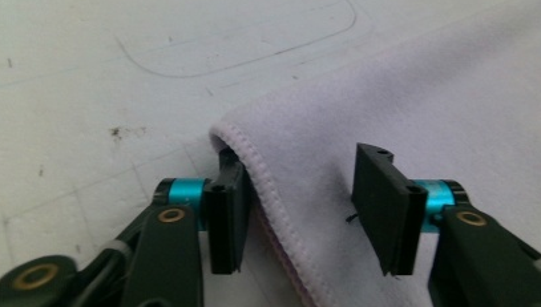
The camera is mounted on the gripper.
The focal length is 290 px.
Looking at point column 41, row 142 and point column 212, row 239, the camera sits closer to point column 212, row 239.
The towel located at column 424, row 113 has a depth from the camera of 0.145m.
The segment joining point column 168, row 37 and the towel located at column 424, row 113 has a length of 0.136m.
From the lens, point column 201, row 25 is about 0.155m away.
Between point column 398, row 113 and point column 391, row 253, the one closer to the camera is point column 391, row 253.
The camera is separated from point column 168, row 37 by 0.146m.
